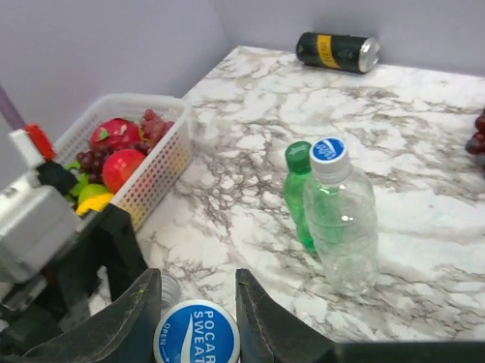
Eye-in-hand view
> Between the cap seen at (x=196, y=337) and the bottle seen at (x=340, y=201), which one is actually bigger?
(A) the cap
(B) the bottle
B
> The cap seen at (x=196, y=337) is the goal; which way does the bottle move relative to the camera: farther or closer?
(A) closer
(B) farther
A
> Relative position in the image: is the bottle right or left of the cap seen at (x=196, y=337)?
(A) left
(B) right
B
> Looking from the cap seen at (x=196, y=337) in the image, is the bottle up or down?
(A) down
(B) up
B
